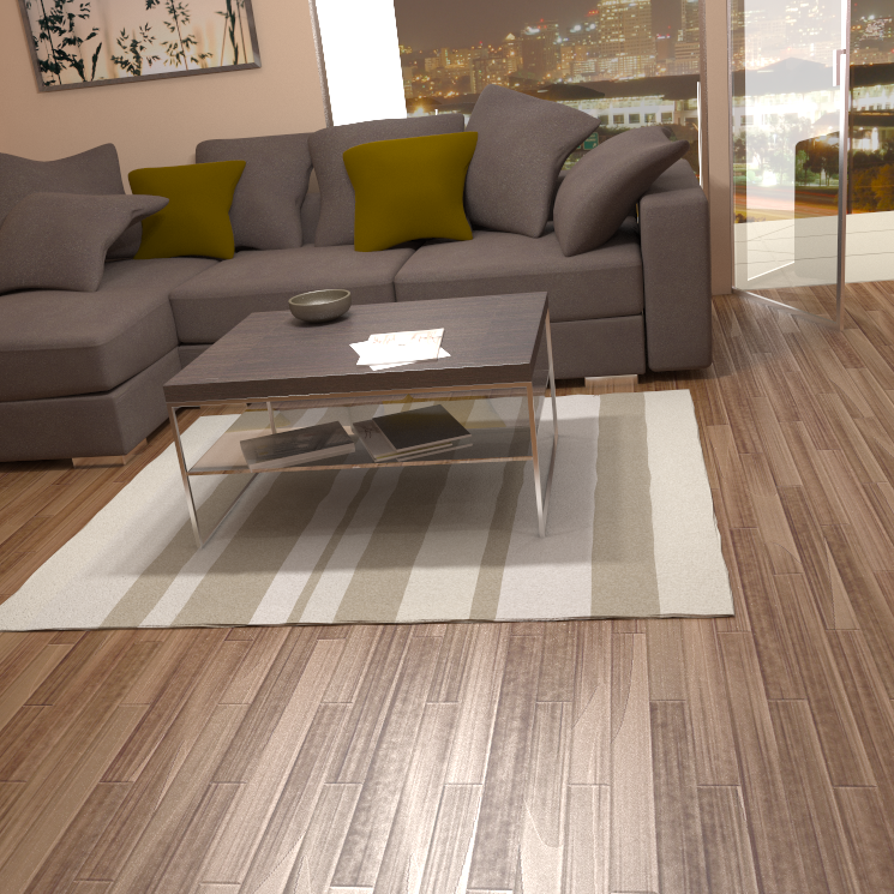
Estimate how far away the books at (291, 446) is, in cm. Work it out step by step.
Edge pixels: (244, 457), (350, 436)
True size ≈ 34.7 cm
Apparent size = √((350 - 244)² + (457 - 436)²) = 108 px
Focal length ≈ 1060 px
Depth = focal length × true size / apparent size = 1060 × 34.7 / 108 = 340.6 cm
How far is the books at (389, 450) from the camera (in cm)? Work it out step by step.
Edge pixels: (354, 425), (451, 447)
True size ≈ 32.0 cm
Apparent size = √((451 - 354)² + (447 - 425)²) = 99 px
Depth = focal length × true size / apparent size = 1060 × 32.0 / 99 = 342.6 cm
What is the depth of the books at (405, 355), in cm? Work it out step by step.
Edge pixels: (358, 357), (449, 355)
True size ≈ 28.3 cm
Apparent size = √((449 - 358)² + (357 - 355)²) = 91 px
Depth = focal length × true size / apparent size = 1060 × 28.3 / 91 = 329.6 cm
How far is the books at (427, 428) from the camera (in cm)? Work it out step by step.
Edge pixels: (373, 420), (470, 441)
True size ≈ 32.0 cm
Apparent size = √((470 - 373)² + (441 - 420)²) = 99 px
Depth = focal length × true size / apparent size = 1060 × 32.0 / 99 = 342.6 cm
